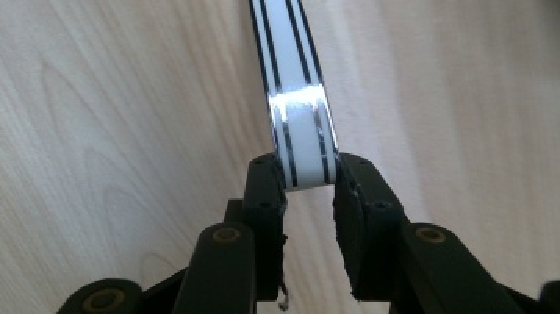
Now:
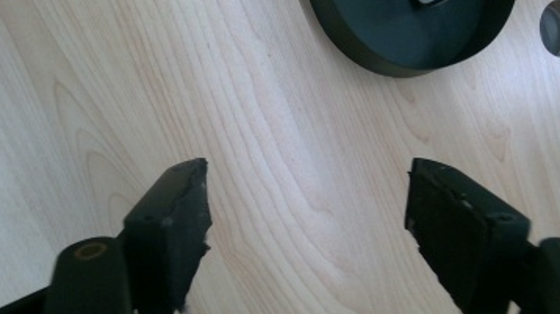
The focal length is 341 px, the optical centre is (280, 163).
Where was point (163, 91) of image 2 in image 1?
[235, 85]
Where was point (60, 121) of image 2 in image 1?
[57, 134]
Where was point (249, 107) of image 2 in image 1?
[385, 119]
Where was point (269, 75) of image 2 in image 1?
[432, 61]
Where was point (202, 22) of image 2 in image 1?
out of view
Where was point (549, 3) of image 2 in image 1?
out of view
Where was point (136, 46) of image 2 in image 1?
out of view
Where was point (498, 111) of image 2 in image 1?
out of view
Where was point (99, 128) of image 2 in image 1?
[123, 149]
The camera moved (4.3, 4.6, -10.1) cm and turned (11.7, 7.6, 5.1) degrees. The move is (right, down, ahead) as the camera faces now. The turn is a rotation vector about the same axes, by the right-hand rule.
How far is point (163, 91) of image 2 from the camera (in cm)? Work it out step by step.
Same point in image 1: (235, 85)
Lens distortion: small
With the camera's turn undone = (235, 85) rotated by (-11.7, -7.6, -5.1) degrees = (186, 161)
Disparity in y = 161 - 91 = 70 px
Pixels from centre = 161 - 163 = -2 px
Depth = (focal length · move down - pixels from centre · move ahead) / disparity = (341 · 4.6 - (-2) · (-10.1)) / 70 = (1568.6 - 20.2) / 70 = 1548.4 / 70 = 22.1 cm
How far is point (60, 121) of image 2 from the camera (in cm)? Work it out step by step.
Same point in image 1: (57, 134)
Lens distortion: small
With the camera's turn undone = (57, 134) rotated by (-11.7, -7.6, -5.1) degrees = (-16, 229)
Disparity in y = 229 - 121 = 108 px
Pixels from centre = 229 - 163 = 66 px
Depth = (focal length · move down - pixels from centre · move ahead) / disparity = (341 · 4.6 - 66 · (-10.1)) / 108 = (1568.6 - (-666.6)) / 108 = 2235.2 / 108 = 20.7 cm
